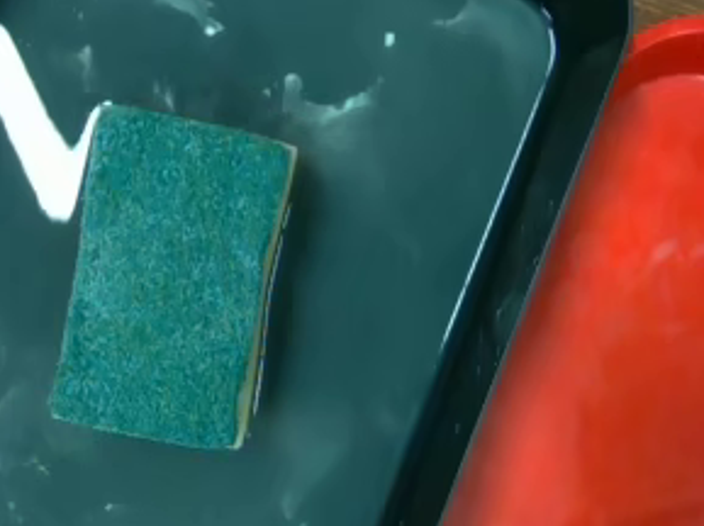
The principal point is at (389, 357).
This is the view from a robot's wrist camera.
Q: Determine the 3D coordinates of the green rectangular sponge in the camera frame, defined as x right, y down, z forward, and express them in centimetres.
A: -5.4, -4.7, 21.5
